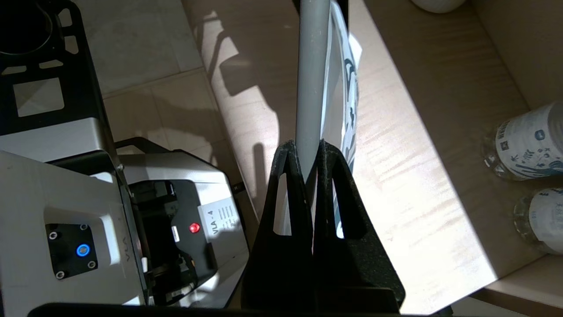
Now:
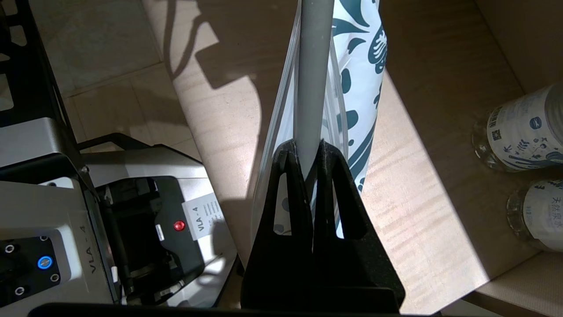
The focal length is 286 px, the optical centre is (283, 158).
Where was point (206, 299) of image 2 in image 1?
[218, 300]
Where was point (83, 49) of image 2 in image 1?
[108, 57]
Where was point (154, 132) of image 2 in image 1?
[171, 138]
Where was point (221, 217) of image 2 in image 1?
[235, 221]
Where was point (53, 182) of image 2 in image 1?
[96, 176]
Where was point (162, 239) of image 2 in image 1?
[177, 240]
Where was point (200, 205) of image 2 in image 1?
[215, 209]
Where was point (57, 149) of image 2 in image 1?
[100, 147]
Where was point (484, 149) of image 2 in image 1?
[492, 159]
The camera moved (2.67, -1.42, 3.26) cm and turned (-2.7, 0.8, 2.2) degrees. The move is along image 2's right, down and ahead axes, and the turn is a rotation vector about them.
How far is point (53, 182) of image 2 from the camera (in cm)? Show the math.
Match in image 1: (96, 176)
Lens distortion: small
With the camera's turn undone = (96, 176) rotated by (2.7, -0.8, -2.2) degrees = (91, 170)
Parallax in x = 91 − 53 = 38 px
Pixels from centre = 91 − 283 = -192 px
Depth = (focal length × move right − pixels from centre × move ahead) / parallax = (286 × 2.67 − (-192) × 3.26) / 38 = (763.62 − (-625.92)) / 38 = 1389.54 / 38 = 36.6 cm
